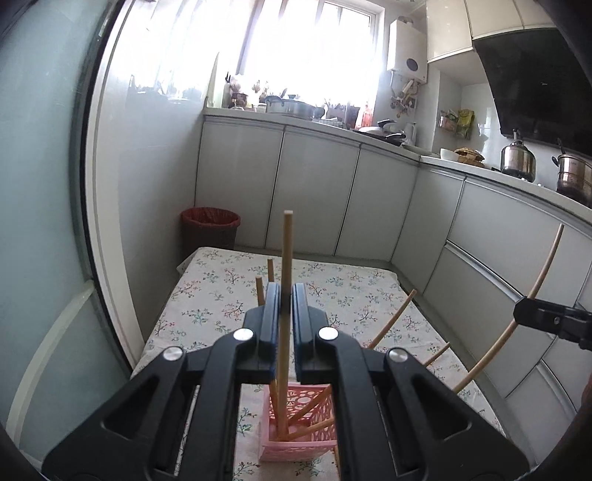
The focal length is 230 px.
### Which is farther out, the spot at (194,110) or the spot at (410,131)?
The spot at (410,131).

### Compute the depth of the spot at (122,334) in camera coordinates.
26.8 cm.

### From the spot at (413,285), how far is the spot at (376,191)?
56.1 cm.

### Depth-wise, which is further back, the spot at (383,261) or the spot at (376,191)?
The spot at (383,261).

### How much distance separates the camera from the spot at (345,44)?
134.4 cm.

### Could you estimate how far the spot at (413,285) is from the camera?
109.4 cm.

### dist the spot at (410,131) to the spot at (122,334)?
192.4 cm.

